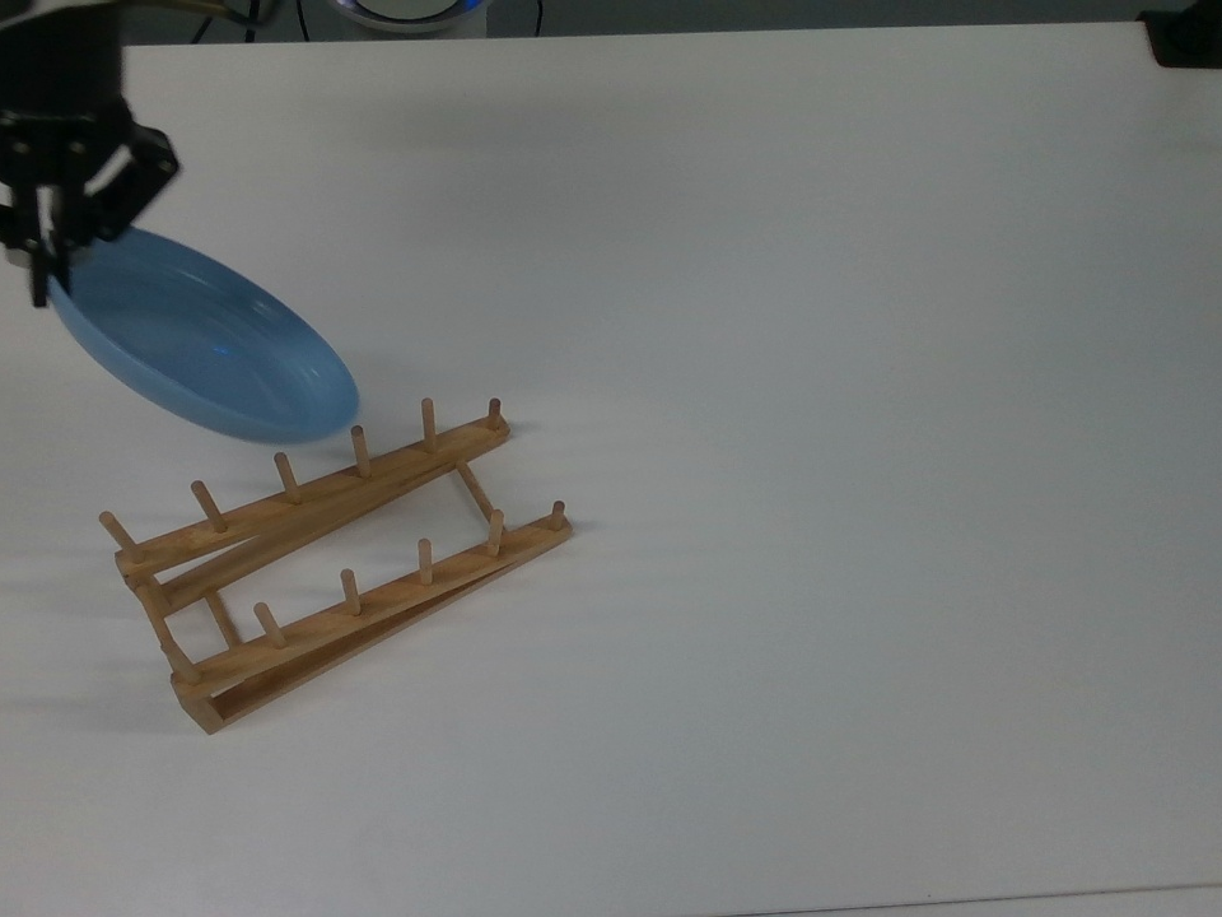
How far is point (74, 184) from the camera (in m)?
0.557
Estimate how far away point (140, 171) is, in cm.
57.2
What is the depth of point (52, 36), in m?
0.483
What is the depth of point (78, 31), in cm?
48.7
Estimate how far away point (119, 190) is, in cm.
58.3
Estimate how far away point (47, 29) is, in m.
0.479
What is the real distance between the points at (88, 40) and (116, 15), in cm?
1.9
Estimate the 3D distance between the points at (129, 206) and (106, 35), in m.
0.102
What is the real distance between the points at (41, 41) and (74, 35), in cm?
1.4
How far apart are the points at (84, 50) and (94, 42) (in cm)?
0.6
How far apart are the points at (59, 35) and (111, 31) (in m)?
0.027
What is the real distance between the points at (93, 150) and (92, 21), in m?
0.080
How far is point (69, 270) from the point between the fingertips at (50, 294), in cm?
2.8
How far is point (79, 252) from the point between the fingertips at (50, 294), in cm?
3.6
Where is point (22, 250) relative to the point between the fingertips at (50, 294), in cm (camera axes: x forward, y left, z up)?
-3.9, -0.1, 1.7
